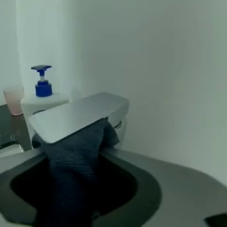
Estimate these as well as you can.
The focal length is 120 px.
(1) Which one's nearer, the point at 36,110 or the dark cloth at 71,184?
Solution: The dark cloth at 71,184
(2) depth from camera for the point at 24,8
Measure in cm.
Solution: 25.7 cm
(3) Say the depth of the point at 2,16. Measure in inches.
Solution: 10.1 in
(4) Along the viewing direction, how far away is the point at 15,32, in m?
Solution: 0.336 m
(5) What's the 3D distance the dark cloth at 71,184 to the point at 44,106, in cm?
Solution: 14.4 cm
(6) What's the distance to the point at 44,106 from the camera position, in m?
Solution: 0.179 m
